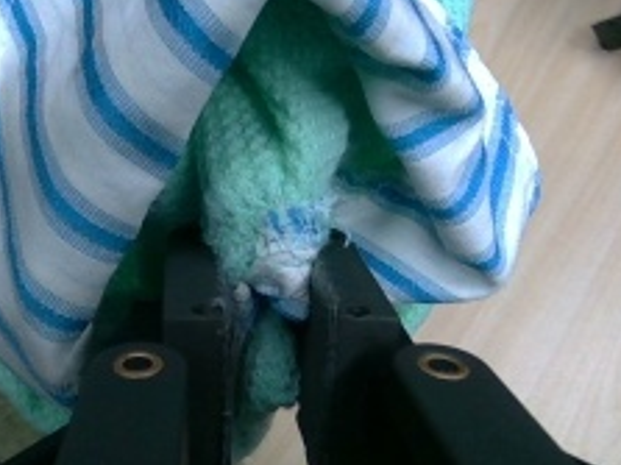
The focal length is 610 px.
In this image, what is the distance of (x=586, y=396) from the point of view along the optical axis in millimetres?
333

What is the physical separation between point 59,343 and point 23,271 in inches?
0.49

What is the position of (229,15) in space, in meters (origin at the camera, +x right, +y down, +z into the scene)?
(-0.009, -0.025, 0.069)

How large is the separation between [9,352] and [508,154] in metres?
0.086

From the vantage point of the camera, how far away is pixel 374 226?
0.353 feet

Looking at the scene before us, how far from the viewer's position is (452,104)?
8.8cm

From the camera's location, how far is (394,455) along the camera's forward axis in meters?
0.076

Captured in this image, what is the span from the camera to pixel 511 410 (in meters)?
0.068

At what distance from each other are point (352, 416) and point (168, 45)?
0.053 meters

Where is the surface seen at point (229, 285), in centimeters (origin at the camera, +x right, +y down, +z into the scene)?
(-1.3, 0.8, 9.2)

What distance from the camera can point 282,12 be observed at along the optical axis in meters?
0.087

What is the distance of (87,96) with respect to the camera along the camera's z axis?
7.4cm

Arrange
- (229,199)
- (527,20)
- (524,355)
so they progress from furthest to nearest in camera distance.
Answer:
(527,20) > (524,355) > (229,199)

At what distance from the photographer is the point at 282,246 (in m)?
0.093

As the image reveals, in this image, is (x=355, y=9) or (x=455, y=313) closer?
(x=355, y=9)

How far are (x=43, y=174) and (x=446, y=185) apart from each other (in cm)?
5.7

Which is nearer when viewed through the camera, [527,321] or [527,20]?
[527,321]

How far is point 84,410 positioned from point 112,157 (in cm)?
3.2

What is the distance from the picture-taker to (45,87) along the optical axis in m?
0.077

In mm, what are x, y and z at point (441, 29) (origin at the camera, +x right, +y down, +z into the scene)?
(17, -27, 86)

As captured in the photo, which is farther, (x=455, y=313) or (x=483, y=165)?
(x=455, y=313)

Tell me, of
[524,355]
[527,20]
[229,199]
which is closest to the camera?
[229,199]
